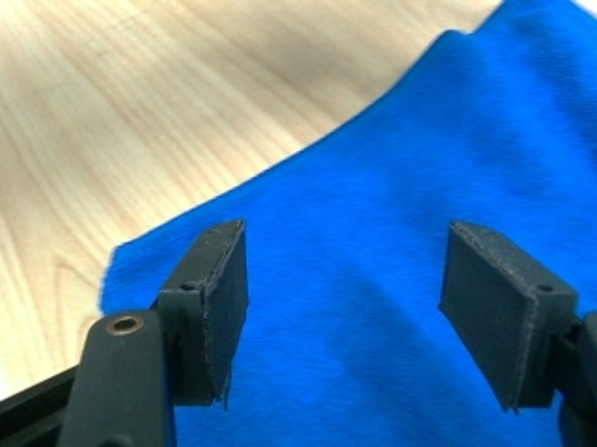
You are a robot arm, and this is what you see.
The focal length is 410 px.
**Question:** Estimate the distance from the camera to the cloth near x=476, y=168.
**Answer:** Depth: 16.7 cm.

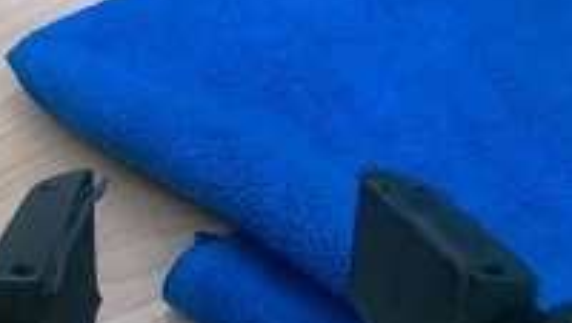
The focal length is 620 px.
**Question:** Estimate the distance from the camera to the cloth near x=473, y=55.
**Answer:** Depth: 21.1 cm.

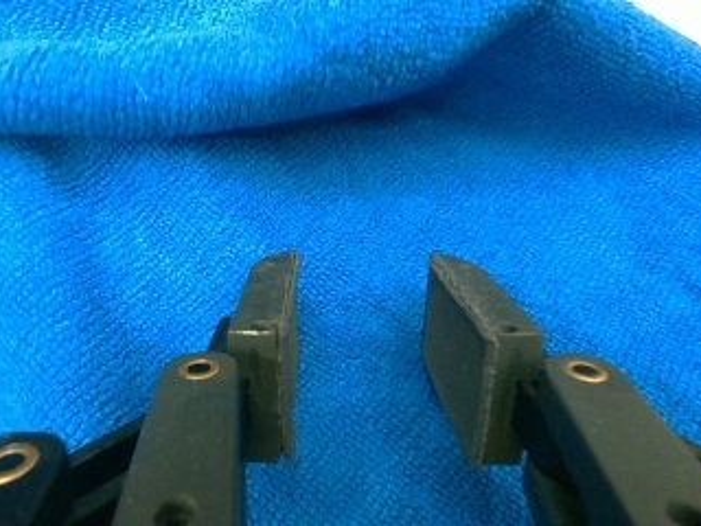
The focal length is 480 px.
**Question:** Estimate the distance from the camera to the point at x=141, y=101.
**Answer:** Depth: 12.1 cm.

